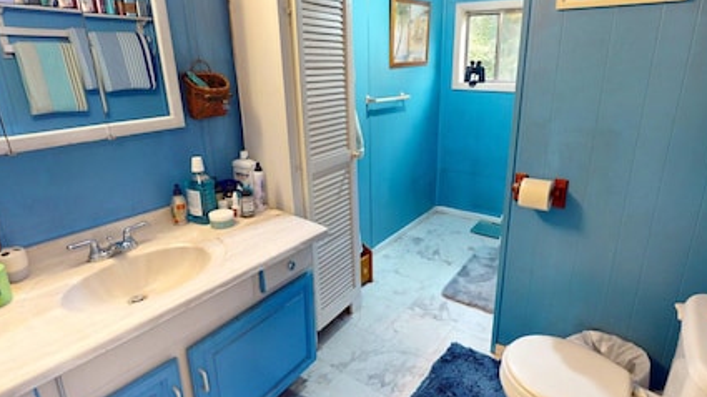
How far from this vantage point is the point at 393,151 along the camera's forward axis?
283 centimetres

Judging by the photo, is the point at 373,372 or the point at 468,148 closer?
the point at 373,372

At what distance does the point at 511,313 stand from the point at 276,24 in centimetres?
157

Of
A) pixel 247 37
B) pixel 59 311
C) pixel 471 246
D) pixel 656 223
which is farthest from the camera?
pixel 471 246

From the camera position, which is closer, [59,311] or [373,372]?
[59,311]

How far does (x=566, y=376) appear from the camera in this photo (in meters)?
1.24

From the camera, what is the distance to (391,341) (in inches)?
79.7

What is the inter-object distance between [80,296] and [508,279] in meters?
1.55

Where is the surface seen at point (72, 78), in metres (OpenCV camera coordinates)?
(-0.84, -0.37, 1.22)

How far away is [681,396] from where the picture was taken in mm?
977

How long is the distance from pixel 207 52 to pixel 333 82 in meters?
0.53

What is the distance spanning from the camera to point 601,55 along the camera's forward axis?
1.21 m

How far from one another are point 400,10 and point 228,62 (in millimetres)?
1406

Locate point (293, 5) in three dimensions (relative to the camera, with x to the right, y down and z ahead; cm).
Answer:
(-22, -73, 145)

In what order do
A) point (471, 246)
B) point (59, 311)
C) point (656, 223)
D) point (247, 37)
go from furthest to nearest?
point (471, 246)
point (247, 37)
point (656, 223)
point (59, 311)

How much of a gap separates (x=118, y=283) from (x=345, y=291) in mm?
1090

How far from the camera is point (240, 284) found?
50.6 inches

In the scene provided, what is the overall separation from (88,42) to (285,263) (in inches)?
37.0

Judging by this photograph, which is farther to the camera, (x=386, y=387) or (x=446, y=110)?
(x=446, y=110)

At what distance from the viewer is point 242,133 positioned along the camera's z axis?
1737mm

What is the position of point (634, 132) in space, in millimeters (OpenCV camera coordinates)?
(964, -228, 1231)

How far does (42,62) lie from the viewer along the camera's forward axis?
3.79ft

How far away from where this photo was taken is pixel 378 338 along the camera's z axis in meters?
2.05
